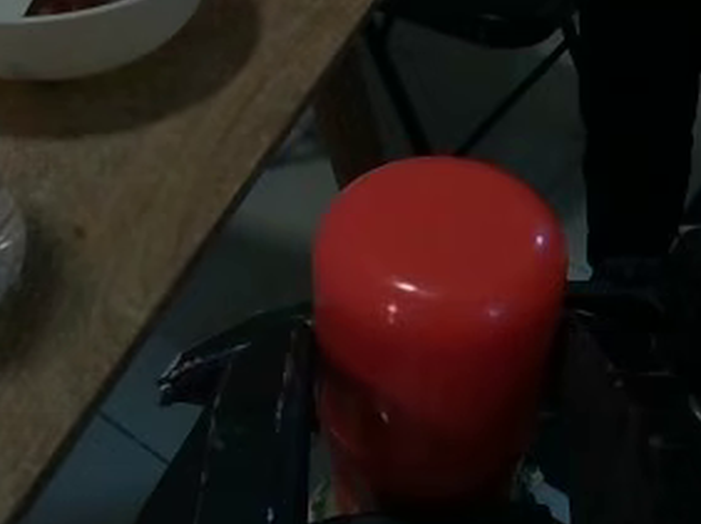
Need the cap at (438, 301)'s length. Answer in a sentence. I'd say 1.6 inches.
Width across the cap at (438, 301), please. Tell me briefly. The cap at (438, 301): about 1.0 inches.
